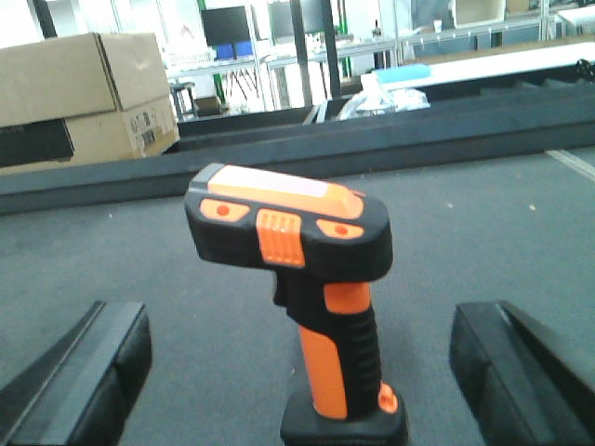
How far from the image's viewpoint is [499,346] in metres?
0.101

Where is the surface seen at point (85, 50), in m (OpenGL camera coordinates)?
(-0.365, 0.275, -0.801)

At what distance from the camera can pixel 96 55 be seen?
2.638 ft

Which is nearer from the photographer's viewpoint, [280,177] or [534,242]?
[280,177]

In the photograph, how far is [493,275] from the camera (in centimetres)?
45.0

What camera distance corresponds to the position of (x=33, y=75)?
82.1 cm

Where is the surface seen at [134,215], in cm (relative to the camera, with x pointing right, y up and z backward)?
(-27.9, -1.0, -79.0)

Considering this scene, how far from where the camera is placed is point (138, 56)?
3.072 feet

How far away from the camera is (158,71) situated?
1.026 m

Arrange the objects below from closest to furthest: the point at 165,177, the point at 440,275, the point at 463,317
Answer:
the point at 463,317, the point at 440,275, the point at 165,177

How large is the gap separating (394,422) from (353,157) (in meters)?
0.561

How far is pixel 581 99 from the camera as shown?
2.338 ft

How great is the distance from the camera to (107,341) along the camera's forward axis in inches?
3.73

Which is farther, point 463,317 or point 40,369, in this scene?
point 463,317

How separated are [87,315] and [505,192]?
24.01 inches

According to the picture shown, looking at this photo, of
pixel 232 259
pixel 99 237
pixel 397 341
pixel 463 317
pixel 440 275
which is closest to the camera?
pixel 463 317

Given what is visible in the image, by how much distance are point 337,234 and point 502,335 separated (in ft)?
0.397

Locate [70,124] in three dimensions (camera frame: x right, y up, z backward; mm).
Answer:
(-423, 159, -864)

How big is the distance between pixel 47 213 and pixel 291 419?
0.751 metres

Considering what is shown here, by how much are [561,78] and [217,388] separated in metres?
1.787

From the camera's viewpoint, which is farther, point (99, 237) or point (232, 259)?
point (99, 237)

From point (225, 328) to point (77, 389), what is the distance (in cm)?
37.1

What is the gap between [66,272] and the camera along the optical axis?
62.1 cm
